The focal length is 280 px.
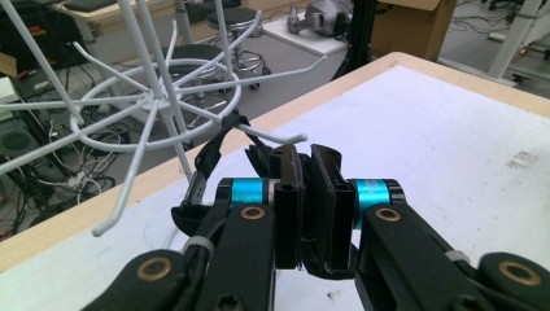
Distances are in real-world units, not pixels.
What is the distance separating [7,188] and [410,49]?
2412mm

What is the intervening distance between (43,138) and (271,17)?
2258mm

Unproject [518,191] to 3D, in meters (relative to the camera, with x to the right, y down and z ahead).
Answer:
(0.315, 0.046, 0.362)

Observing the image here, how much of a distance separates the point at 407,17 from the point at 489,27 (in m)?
1.241

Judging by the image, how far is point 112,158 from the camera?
1378 mm

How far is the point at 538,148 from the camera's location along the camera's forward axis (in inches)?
16.53

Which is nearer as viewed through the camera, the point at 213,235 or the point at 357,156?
the point at 213,235

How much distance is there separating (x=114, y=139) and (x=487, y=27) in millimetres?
3103

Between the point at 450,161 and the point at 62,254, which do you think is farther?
the point at 450,161

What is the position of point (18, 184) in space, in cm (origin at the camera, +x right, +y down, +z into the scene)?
(-105.3, 11.9, 114.7)

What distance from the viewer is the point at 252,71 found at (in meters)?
1.850

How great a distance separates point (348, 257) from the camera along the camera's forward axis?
3.29 inches

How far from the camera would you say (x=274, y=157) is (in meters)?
0.105

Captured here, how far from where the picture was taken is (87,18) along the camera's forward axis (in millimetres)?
1036

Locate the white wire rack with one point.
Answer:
(156, 97)

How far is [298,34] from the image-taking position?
2.402 meters

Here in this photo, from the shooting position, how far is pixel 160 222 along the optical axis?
13.68 inches
